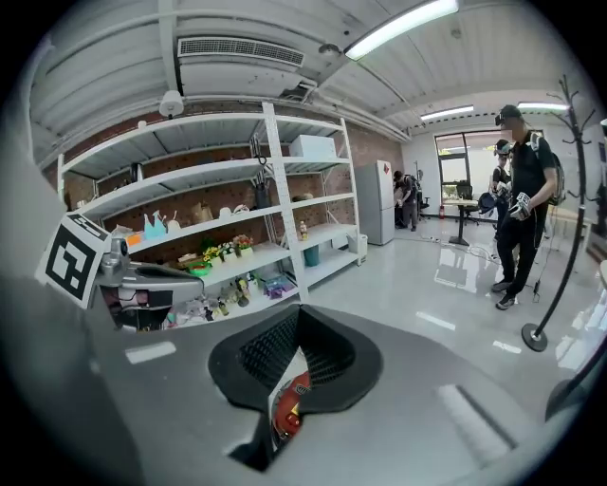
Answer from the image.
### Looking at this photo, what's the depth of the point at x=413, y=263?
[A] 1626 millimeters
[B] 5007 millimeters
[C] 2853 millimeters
[A]

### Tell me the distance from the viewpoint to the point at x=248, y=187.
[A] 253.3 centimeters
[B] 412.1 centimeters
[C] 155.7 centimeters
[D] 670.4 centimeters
[C]

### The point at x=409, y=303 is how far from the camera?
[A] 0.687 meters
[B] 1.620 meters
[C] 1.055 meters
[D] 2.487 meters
[C]

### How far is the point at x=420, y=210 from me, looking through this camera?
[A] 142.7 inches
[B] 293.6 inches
[A]

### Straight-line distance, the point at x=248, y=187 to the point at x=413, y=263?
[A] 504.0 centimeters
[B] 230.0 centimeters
[B]

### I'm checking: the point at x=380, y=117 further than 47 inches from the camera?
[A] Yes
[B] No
[A]

